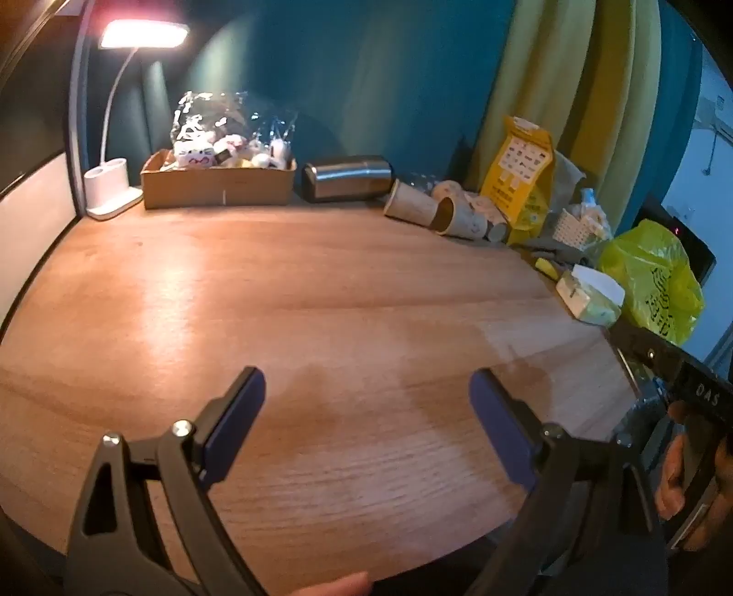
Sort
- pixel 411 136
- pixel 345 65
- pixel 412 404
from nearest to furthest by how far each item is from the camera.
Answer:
pixel 412 404 < pixel 345 65 < pixel 411 136

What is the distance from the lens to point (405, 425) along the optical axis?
20.3 cm

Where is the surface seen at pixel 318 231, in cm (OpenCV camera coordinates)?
(-6.5, -9.5, 39.1)

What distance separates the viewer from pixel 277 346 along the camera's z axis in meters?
0.231

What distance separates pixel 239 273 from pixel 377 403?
200 mm

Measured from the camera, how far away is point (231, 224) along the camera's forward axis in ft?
1.167

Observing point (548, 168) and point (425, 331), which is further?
point (548, 168)

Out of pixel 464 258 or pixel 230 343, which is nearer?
pixel 230 343

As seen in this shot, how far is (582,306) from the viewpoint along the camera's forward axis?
365 millimetres

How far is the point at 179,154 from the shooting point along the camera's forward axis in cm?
30.1

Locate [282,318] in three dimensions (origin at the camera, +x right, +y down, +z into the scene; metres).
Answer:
(-0.076, 0.019, 0.257)

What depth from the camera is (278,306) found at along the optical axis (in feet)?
0.874

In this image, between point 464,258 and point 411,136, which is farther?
point 411,136

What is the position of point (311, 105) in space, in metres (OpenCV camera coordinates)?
(-0.098, -0.363, 0.435)

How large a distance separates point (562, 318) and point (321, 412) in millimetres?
399

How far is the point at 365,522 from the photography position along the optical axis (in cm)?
14.0

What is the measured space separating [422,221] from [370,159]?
0.153m

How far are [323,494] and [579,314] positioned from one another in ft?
1.500

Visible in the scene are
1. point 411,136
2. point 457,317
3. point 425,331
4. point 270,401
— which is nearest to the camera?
point 270,401

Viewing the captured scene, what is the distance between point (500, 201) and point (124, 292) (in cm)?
66.0

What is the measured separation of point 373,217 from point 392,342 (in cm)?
27.1

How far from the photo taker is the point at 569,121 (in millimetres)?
514

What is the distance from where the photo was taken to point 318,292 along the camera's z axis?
29.6 cm
